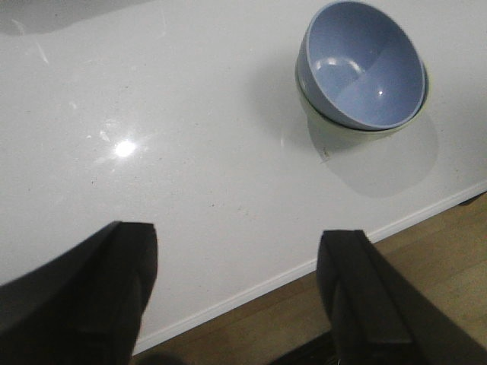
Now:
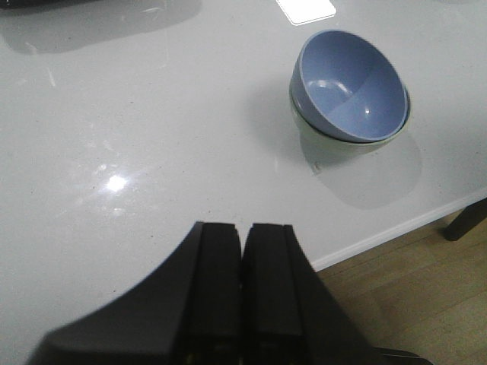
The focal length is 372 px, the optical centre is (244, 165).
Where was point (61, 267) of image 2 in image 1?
hidden
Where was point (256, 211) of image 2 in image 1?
[262, 203]
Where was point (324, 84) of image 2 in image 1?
[334, 61]
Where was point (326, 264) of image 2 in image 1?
hidden
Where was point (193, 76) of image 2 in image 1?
[192, 54]
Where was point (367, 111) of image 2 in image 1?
[380, 91]
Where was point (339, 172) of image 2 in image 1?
[350, 158]
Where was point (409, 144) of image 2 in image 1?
[425, 124]
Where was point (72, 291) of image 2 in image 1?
hidden
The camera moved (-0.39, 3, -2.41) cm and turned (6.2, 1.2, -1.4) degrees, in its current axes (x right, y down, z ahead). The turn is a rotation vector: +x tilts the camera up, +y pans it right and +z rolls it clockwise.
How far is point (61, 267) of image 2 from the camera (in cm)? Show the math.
Same point in image 1: hidden, so can't triangulate
Depth ≈ 35.4 cm
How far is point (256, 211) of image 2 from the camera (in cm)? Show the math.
Same point in image 1: (262, 203)
Lens distortion: small
Without the rotation = (262, 203) rotated by (-6.2, -1.2, 1.4) degrees = (253, 245)
Disparity in y = 245 − 211 = 34 px
Pixels from centre = 245 − 165 = 80 px
Depth = (focal length × move down − pixels from centre × move ahead) ÷ disparity = (372 × 3 − 80 × (-2.41)) ÷ 34 = (1116 − (-192.8)) ÷ 34 = 1308.8 ÷ 34 = 38.5 cm
